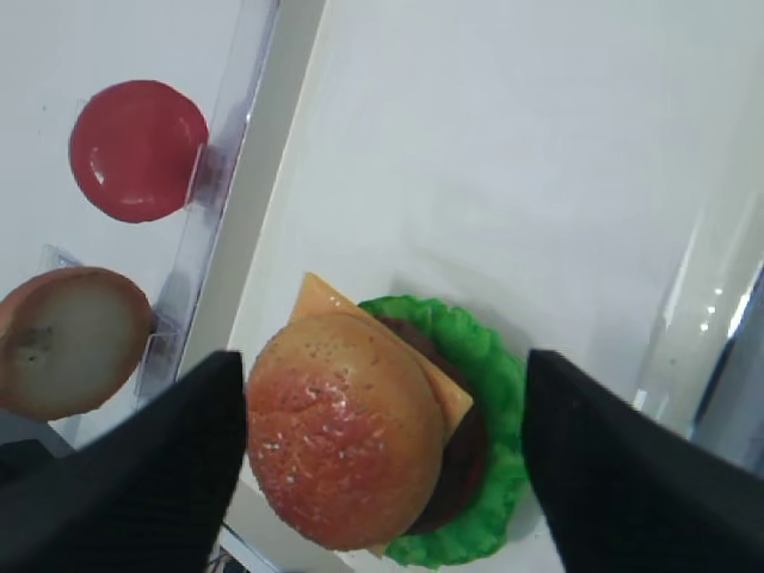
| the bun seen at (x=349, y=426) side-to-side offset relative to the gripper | Left: 1.1 centimeters. |
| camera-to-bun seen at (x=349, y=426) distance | 19.3 centimeters. |
